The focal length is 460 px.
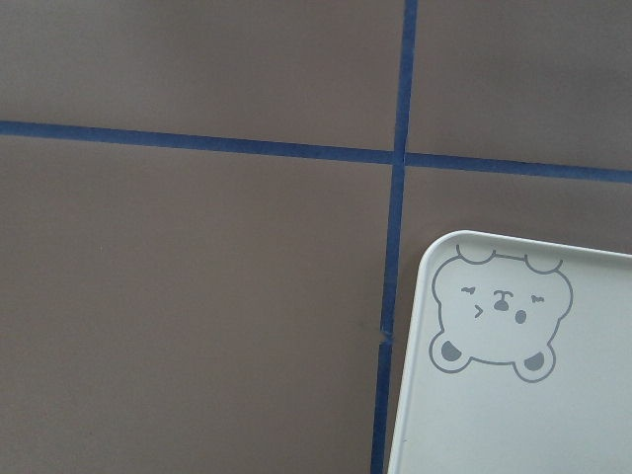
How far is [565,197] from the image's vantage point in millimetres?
358

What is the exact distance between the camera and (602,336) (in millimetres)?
363

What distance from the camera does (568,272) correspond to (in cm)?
35.9

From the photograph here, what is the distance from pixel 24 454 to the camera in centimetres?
33.4

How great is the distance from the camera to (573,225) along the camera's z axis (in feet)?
1.180

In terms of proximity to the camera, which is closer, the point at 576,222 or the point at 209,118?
the point at 209,118

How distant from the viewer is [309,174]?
34.3cm

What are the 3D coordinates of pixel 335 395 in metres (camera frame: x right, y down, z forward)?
(0.014, 0.119, 0.350)

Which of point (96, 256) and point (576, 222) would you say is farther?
point (576, 222)

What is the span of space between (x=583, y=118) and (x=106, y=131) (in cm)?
36.0

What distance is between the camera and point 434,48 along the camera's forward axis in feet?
1.133

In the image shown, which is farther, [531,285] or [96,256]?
[531,285]

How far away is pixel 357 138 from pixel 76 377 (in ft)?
0.893

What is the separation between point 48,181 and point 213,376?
0.185 metres

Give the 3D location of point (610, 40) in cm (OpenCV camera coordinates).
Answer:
(22.9, -15.5, 35.5)

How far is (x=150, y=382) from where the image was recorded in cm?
34.0

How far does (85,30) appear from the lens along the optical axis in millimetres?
327

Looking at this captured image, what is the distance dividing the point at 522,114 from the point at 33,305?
0.392 meters

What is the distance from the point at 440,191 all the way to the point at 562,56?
14.1 cm

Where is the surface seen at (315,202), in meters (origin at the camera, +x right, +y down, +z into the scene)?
(-0.001, -0.028, 0.344)

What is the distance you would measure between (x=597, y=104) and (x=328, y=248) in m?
0.239
